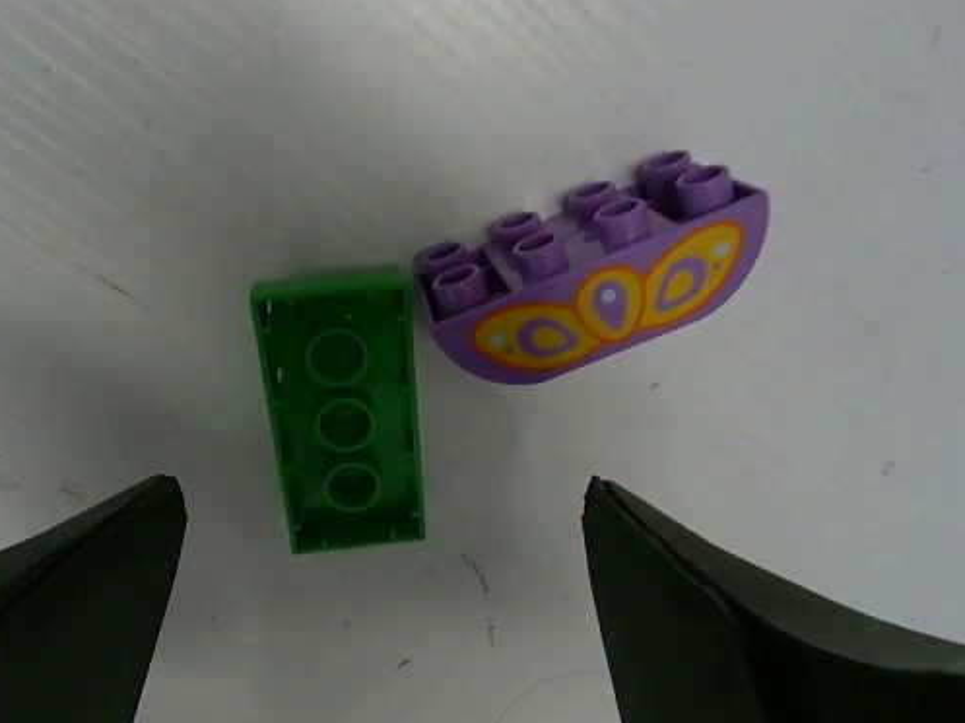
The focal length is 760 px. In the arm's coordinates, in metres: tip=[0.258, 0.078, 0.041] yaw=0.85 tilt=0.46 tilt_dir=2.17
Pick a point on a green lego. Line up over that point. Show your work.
Green lego: pixel (332, 331)
Where the gripper would land: (374, 446)
Offset right in the picture ~ -0.007 m
Offset up in the picture ~ 0.028 m
Picture right, in the arm's axes = (cos(yaw), sin(yaw)) = (cos(0.85), sin(0.85)) = (0.660, 0.751)
Picture up, in the arm's axes = (-sin(yaw), cos(yaw)) = (-0.751, 0.660)
Move = offset right * picture right + offset up * picture up = -0.007 * (0.660, 0.751) + 0.028 * (-0.751, 0.660) = (-0.026, 0.013) m
New position = tip + move = (0.258, 0.078) + (-0.026, 0.013) = (0.232, 0.091) m
Distance to move = sqrt((-0.026)**2 + 0.013**2) = 0.029 m
Lined up before moving (within 0.02 m)? 0.029 >= 0.02, so no
